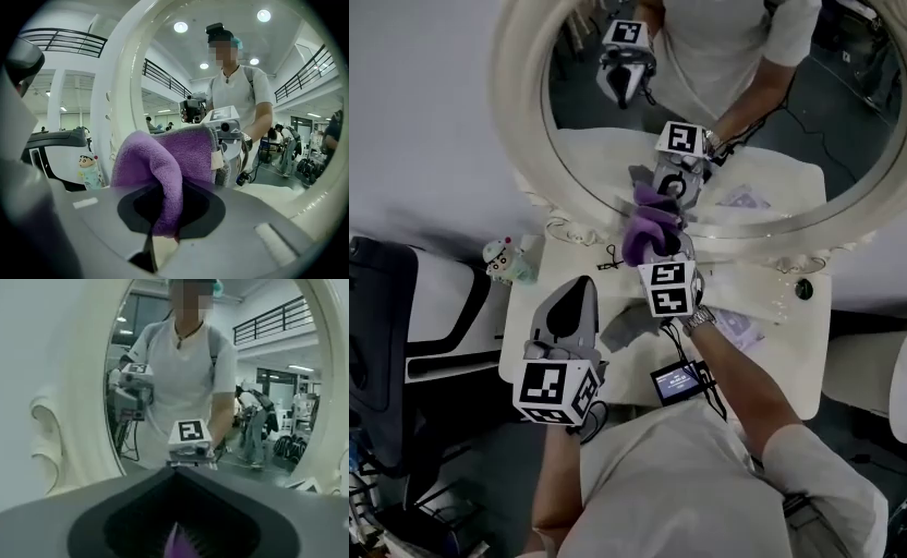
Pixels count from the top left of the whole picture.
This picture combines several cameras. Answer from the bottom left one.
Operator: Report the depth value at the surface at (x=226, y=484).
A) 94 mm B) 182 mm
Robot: A) 94 mm
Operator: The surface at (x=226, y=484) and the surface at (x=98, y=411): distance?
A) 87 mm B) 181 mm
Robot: B) 181 mm
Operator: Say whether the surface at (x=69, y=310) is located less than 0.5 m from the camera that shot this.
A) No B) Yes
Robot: B) Yes
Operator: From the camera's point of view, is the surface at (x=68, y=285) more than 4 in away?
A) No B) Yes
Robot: B) Yes
